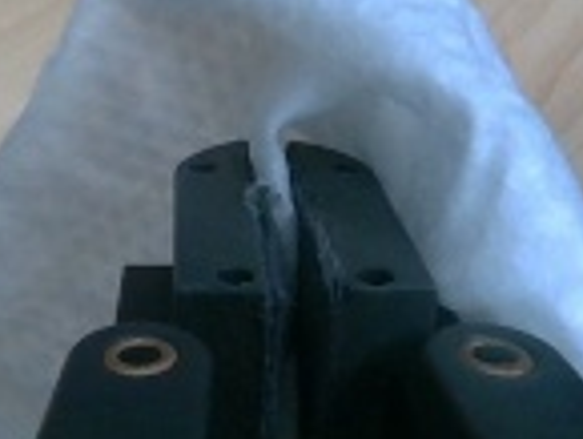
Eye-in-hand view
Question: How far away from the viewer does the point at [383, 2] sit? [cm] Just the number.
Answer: 9.8

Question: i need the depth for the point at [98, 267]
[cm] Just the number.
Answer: 12.0

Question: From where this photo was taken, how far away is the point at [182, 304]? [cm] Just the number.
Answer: 7.8

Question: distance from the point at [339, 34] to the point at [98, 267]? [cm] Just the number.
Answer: 4.8

